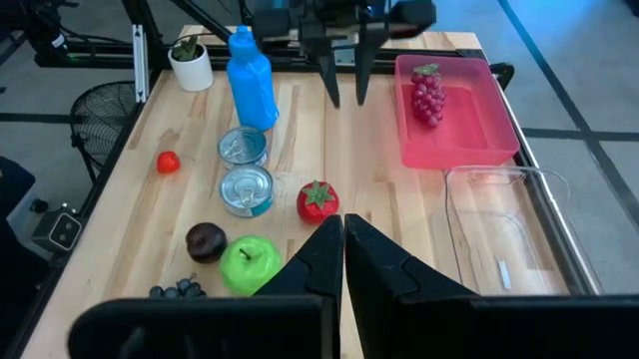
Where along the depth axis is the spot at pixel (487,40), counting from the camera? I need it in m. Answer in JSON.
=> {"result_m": 2.35}
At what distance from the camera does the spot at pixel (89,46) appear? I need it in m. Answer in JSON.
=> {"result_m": 0.75}
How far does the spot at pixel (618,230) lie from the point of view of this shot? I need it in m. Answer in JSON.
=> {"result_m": 1.45}
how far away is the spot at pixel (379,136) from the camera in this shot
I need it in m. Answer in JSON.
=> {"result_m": 0.63}
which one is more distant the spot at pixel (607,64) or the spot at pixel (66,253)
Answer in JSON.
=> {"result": "spot at pixel (607,64)"}
